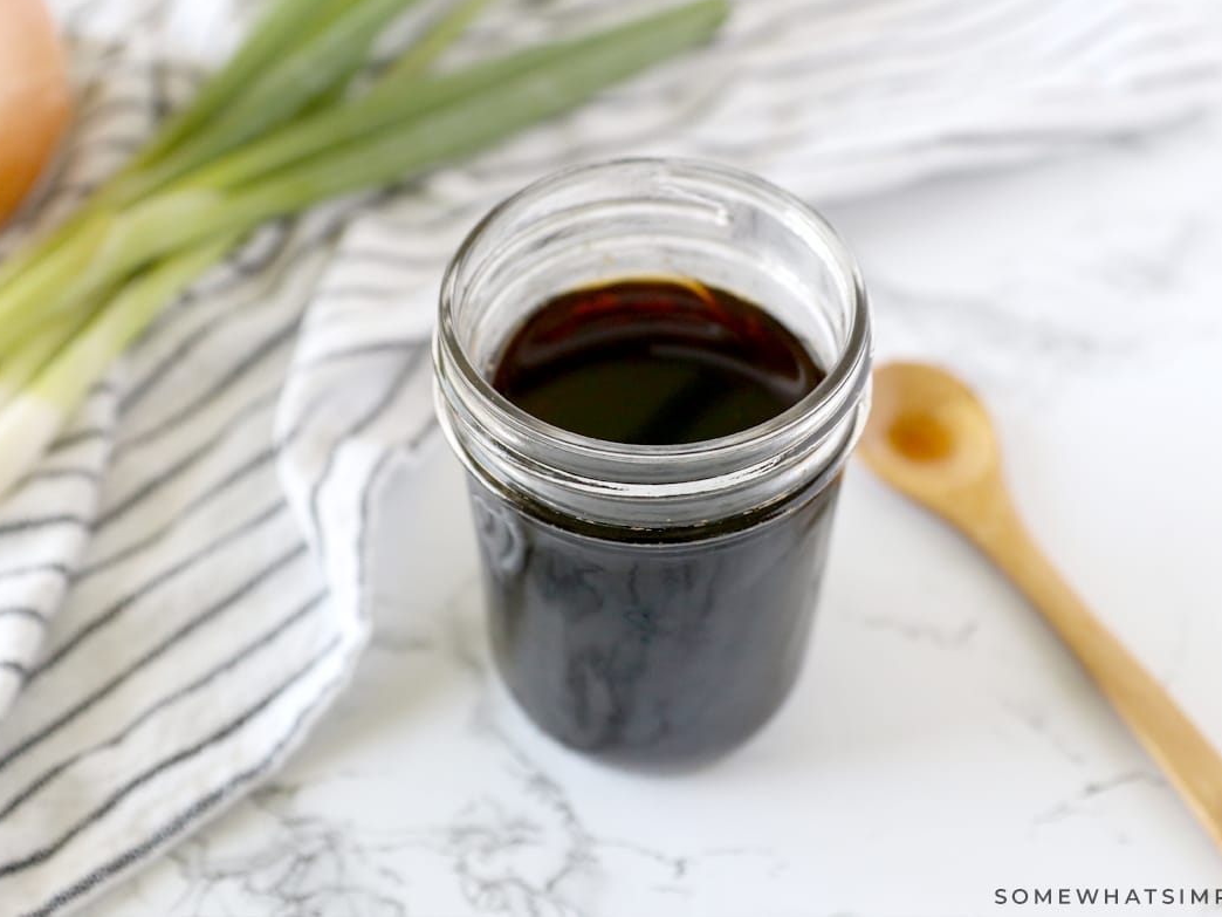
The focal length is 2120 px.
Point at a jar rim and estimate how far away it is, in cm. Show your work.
Pixel: (687, 447)
Endpoints: (439, 317), (865, 326)
Apparent span = √((865 - 439)² + (326 - 317)²) = 426 px
Actual span ≈ 6.4 cm
Distance = focal length · actual span / apparent span = 2120 · 6.4 / 426 = 31.8 cm
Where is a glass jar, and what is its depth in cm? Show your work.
Pixel: (650, 526)
Endpoints: (650, 758), (654, 159)
Apparent span = √((654 - 650)² + (758 - 159)²) = 599 px
Actual span ≈ 9.9 cm
Distance = focal length · actual span / apparent span = 2120 · 9.9 / 599 = 35.0 cm
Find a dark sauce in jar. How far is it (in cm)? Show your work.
Pixel: (652, 592)
Endpoints: (649, 760), (657, 279)
Apparent span = √((657 - 649)² + (760 - 279)²) = 481 px
Actual span ≈ 8.0 cm
Distance = focal length · actual span / apparent span = 2120 · 8.0 / 481 = 35.3 cm
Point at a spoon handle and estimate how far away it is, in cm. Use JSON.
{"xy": [1148, 713], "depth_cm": 38.1}
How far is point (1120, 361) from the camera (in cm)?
44.9
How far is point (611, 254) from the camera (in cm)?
37.1
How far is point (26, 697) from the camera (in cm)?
38.5
